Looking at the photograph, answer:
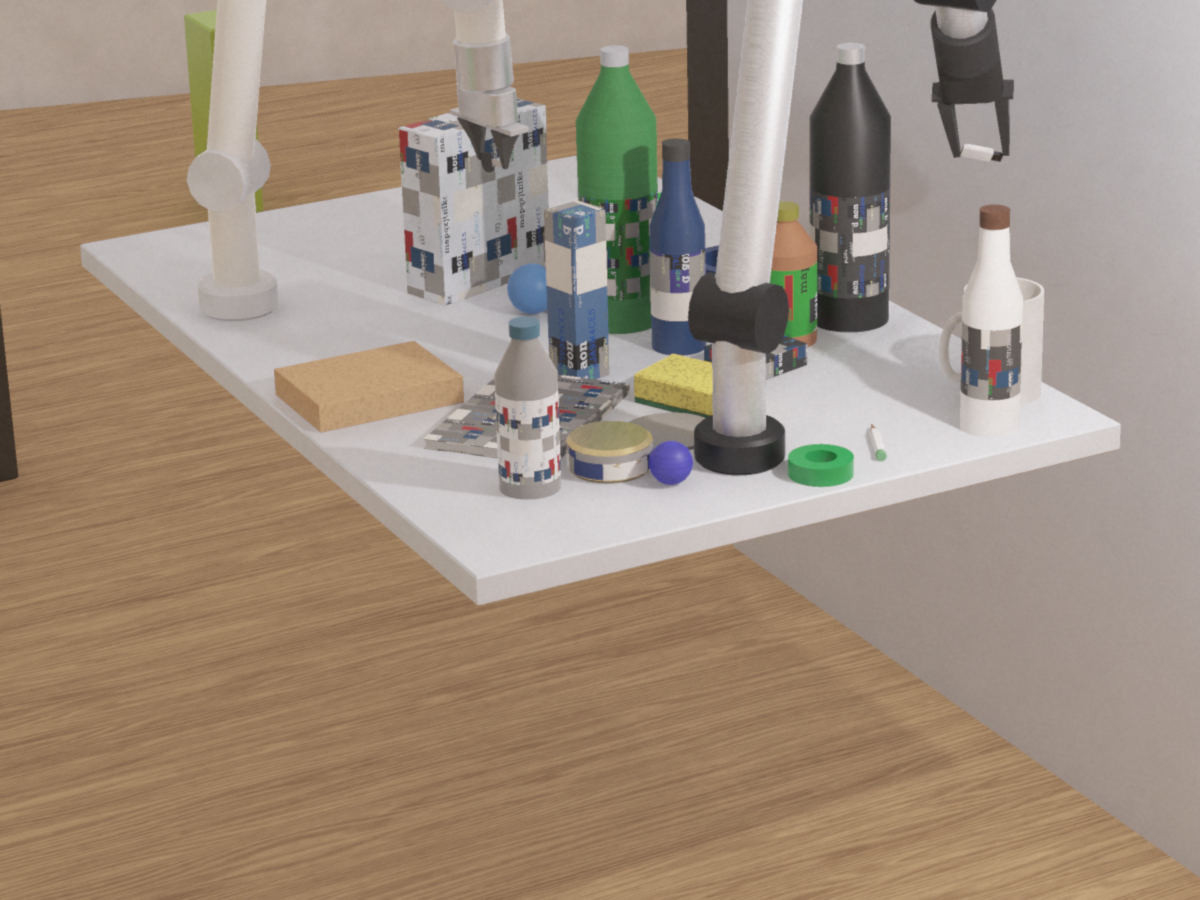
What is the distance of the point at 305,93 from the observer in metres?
6.575

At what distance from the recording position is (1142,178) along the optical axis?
3322 mm

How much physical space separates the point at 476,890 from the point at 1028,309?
37.01 inches

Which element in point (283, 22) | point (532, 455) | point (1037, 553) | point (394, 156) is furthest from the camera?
point (283, 22)

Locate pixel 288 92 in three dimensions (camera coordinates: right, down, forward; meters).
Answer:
(-0.666, -0.764, 6.586)

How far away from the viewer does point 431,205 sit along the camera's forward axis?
3461mm

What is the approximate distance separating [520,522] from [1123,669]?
93.3cm

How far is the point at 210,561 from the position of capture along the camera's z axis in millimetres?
4359

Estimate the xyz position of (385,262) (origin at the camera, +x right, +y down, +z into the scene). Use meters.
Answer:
(-0.254, -0.222, 3.641)

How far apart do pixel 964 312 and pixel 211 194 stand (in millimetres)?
880

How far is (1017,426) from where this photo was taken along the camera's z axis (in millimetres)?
3107

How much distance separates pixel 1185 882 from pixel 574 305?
0.975 m

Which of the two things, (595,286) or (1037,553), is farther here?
(1037,553)

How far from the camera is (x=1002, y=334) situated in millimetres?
3053

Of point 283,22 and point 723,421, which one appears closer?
point 723,421

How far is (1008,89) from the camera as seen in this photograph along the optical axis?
10.874 ft

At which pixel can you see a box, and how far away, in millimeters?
[471, 206], 3485 millimeters

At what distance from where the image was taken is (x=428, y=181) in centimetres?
345.2
